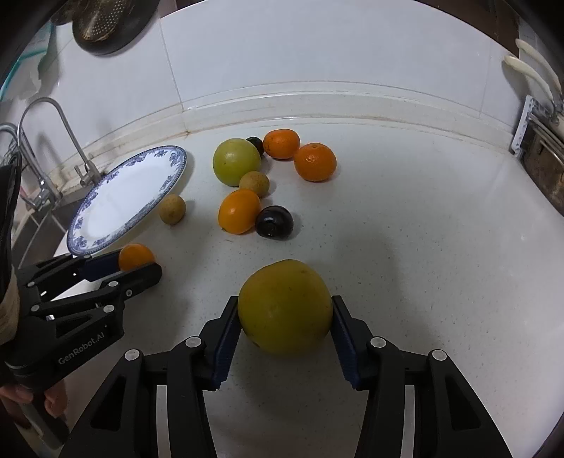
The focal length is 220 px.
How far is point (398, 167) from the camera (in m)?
0.217
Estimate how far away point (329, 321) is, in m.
0.097
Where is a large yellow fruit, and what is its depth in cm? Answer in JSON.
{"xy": [284, 307], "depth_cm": 8.9}
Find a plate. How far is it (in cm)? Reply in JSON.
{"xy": [132, 190], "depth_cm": 24.3}
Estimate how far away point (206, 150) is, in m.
0.281
